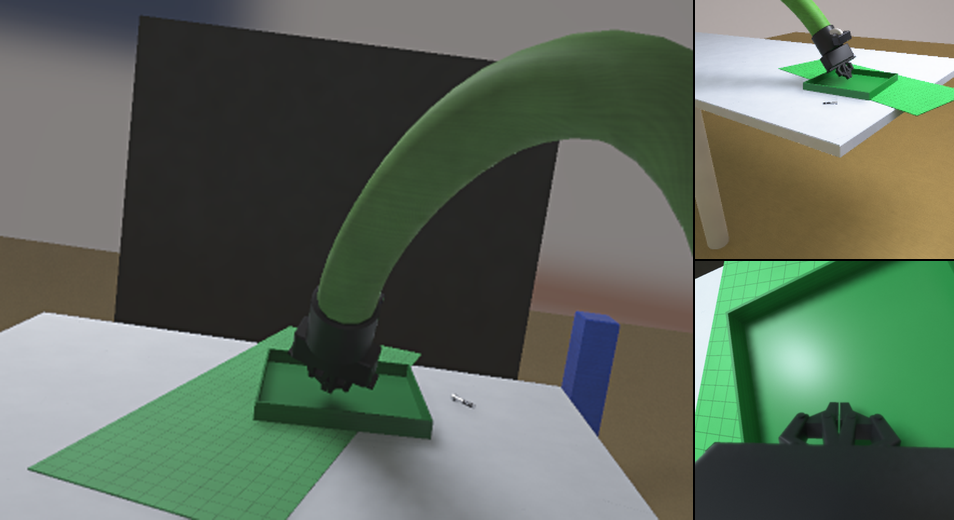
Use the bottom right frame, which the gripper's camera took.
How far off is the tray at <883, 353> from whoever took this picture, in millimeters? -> 111
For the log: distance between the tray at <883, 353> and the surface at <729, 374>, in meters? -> 0.155
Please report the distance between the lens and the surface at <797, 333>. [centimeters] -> 13.8
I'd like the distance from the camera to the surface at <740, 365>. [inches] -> 5.4
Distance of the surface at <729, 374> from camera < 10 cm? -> no
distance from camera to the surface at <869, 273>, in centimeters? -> 12.5
